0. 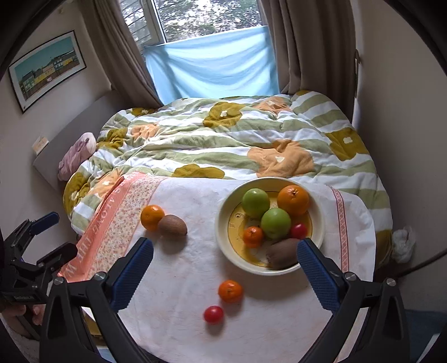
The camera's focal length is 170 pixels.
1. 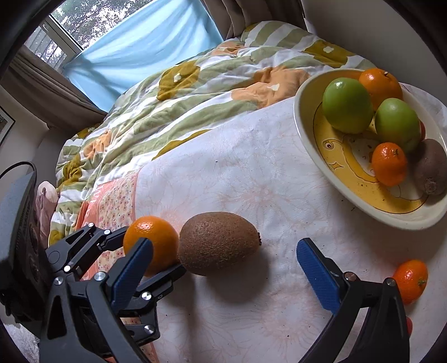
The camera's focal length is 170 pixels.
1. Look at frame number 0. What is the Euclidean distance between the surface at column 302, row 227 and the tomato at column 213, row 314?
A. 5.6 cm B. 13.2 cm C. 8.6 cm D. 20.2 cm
D
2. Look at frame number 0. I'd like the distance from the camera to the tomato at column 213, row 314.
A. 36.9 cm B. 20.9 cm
B
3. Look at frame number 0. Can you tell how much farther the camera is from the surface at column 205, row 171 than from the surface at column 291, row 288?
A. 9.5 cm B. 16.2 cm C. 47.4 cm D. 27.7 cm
C
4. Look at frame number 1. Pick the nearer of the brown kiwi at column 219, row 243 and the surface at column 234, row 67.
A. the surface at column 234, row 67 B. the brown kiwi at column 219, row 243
B
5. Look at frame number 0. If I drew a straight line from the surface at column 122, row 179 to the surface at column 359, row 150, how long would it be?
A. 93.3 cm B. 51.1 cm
A
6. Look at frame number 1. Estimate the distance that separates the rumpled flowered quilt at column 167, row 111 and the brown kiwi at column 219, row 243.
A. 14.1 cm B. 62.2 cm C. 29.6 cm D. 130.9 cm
B
